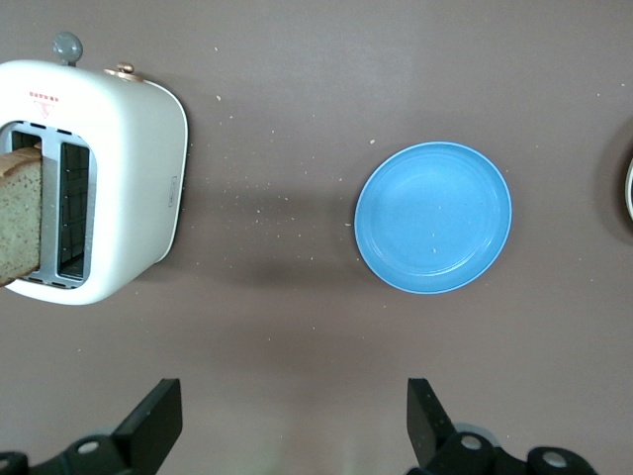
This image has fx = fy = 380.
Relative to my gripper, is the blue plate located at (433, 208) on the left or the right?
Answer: Right.
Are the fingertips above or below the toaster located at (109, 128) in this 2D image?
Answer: Below.
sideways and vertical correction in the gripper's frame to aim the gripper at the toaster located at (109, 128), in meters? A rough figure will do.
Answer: Left 0.17 meters and up 0.14 meters.
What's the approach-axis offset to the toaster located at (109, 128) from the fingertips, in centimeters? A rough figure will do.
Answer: 17 centimeters.
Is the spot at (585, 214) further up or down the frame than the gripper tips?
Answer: Up.
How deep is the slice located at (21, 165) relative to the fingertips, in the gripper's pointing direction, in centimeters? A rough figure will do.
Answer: 16 centimeters.
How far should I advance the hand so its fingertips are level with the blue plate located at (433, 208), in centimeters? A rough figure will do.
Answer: 34 centimeters.
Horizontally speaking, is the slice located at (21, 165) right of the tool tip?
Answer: No.
